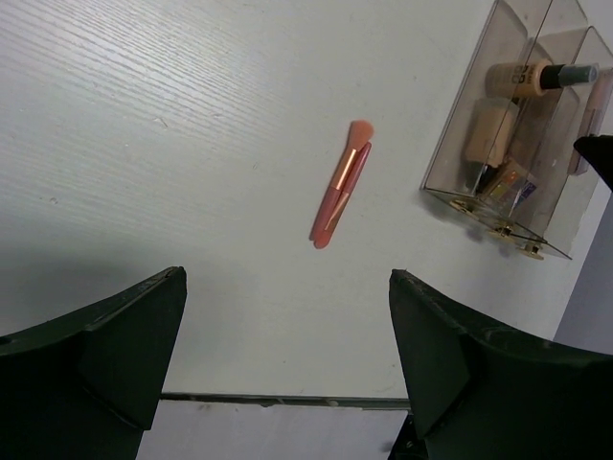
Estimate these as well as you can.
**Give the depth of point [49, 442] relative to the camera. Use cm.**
7.3 centimetres

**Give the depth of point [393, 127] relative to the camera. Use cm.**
36.7 centimetres

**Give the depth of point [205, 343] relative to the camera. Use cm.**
31.8 centimetres

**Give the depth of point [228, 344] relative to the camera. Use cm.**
32.9 centimetres

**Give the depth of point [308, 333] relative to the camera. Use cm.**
37.3 centimetres

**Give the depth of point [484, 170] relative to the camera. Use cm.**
40.9 centimetres

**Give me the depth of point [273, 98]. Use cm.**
29.9 centimetres

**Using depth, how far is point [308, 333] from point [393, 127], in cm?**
21.9 centimetres

